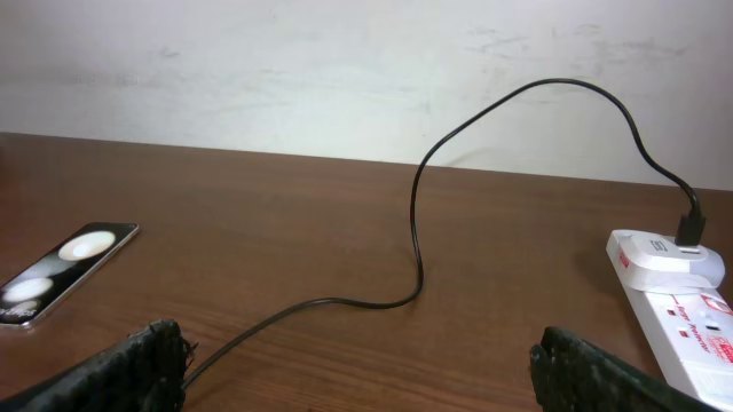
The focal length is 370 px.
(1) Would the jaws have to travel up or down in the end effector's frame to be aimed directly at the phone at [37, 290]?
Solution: down
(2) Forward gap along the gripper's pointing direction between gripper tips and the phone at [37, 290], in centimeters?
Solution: 22.1 centimeters
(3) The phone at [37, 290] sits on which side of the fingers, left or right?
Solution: left
